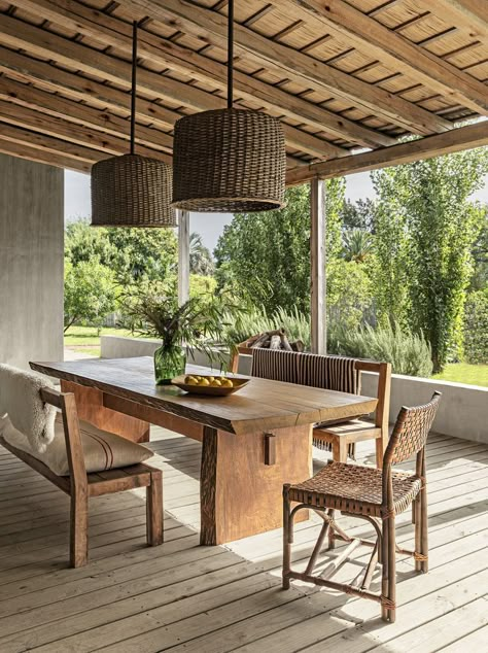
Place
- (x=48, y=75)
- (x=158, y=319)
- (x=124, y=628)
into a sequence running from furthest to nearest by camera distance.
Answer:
(x=48, y=75) → (x=158, y=319) → (x=124, y=628)

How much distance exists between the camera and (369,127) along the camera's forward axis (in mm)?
5207

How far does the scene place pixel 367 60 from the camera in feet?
13.6

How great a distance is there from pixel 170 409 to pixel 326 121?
10.2 feet

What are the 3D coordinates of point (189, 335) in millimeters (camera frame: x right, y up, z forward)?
(-298, -48, 3457)

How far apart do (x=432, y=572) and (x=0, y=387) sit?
223 centimetres

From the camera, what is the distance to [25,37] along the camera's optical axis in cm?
427

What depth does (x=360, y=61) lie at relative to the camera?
164 inches

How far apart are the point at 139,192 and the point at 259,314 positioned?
5661 mm

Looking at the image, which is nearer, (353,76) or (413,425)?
(413,425)

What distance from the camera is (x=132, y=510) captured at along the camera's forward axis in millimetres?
3414

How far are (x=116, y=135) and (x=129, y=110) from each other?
4.03ft

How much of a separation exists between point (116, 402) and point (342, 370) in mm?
1580

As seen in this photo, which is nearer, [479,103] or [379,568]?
[379,568]

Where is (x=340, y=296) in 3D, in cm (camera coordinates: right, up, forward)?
(162, 51, 1053)

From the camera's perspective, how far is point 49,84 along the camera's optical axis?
200 inches

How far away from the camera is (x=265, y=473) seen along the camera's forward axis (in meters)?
3.14

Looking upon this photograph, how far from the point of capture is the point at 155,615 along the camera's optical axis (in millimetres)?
2293

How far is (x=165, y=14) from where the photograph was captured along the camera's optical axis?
352 centimetres

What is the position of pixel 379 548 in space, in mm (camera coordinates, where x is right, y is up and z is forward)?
(549, -900, 2545)

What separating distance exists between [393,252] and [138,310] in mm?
6982

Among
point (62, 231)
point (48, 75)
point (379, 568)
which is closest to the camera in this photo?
point (379, 568)

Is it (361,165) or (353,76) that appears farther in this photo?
(361,165)
